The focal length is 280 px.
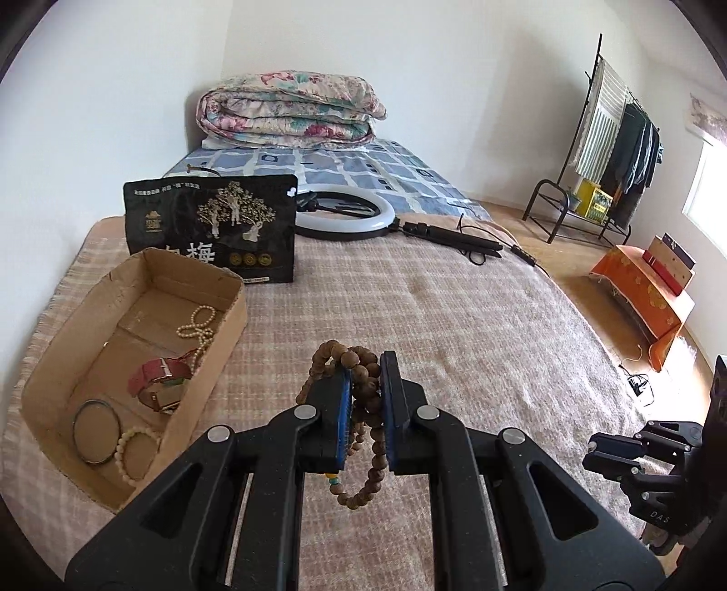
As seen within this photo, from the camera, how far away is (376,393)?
0.11m

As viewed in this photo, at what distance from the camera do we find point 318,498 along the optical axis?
0.18 meters

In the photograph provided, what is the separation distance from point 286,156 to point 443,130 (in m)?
1.16

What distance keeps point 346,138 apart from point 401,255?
2.573ft

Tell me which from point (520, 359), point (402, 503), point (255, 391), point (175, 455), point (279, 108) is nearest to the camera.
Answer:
point (175, 455)

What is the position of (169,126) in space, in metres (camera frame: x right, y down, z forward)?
(-0.636, -0.524, 0.637)

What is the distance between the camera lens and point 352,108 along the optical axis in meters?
0.92

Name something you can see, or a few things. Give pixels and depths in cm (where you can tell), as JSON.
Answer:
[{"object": "blue checked sheet", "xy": [364, 168], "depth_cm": 88.7}, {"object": "folded floral quilt", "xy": [291, 109], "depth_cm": 88.8}, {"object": "ring light", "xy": [347, 210]}]

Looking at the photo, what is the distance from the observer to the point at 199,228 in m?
0.30

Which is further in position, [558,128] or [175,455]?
[558,128]

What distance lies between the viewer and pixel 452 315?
0.38 m

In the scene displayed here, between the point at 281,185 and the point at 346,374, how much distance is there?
0.850 feet

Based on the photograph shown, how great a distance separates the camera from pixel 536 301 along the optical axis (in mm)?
448

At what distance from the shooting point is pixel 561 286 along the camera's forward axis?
1219 millimetres

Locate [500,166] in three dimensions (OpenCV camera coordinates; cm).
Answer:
(101.3, -89.6, 178.3)

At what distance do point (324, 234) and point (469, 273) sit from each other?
262mm

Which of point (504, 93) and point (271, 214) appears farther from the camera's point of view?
point (504, 93)

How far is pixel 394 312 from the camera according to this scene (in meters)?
0.36
